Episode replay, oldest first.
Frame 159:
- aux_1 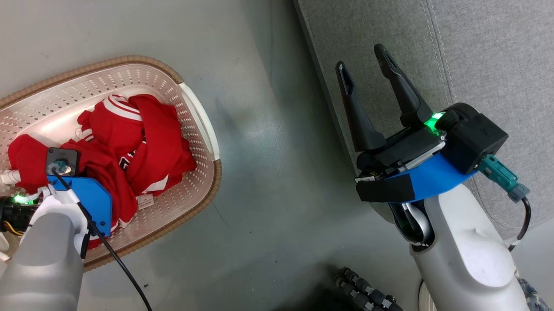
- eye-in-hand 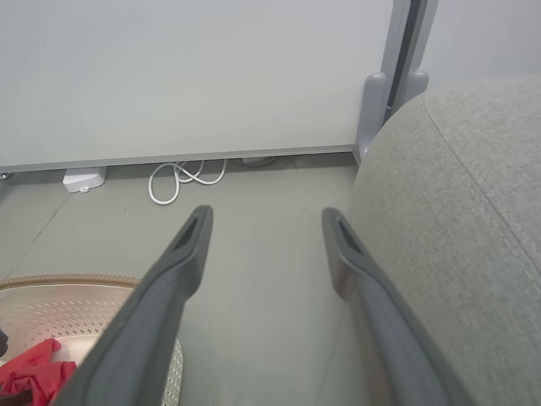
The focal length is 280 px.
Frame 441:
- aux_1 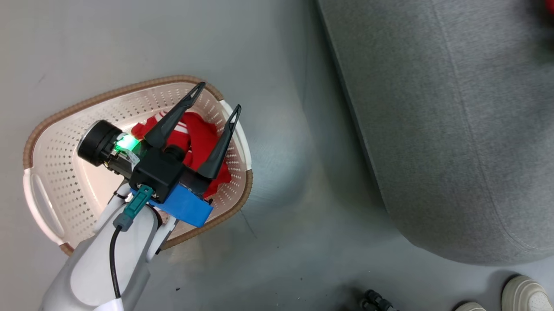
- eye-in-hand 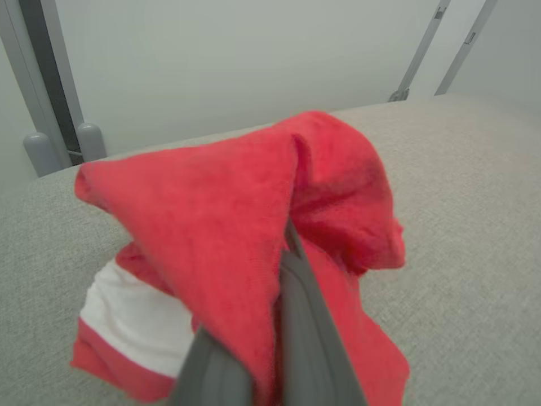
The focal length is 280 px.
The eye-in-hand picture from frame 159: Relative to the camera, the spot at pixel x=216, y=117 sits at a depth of 22.9 inches.
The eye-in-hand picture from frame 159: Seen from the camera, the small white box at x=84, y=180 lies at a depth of 27.2 inches.
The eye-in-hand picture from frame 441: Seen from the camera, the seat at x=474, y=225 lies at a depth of 9.7 inches.
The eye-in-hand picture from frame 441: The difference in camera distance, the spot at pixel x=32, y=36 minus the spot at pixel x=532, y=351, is 7.8 inches.
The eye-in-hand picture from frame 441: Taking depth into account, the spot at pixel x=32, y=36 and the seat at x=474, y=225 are 23.3 inches apart.
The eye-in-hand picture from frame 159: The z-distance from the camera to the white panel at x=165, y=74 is 20.3 inches.
